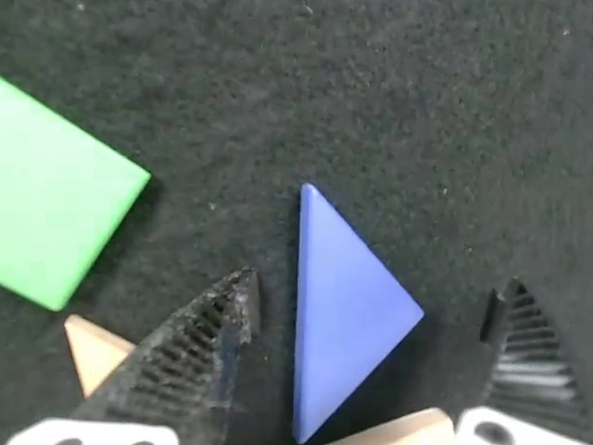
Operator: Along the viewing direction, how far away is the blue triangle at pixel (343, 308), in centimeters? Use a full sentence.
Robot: The distance between the lens and the blue triangle at pixel (343, 308) is 11.9 cm.
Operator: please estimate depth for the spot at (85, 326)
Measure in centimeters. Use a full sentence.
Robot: In camera coordinates, the spot at (85, 326) has a depth of 10.9 cm.
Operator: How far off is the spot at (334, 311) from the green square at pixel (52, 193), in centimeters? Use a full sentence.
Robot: As the crow flies, the green square at pixel (52, 193) to the spot at (334, 311) is 7.1 cm.
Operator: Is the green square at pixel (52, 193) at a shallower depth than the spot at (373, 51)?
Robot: yes
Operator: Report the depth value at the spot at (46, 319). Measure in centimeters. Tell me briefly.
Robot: The depth of the spot at (46, 319) is 10.8 cm.
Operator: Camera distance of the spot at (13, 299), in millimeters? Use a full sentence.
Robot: The distance from the camera to the spot at (13, 299) is 106 mm.
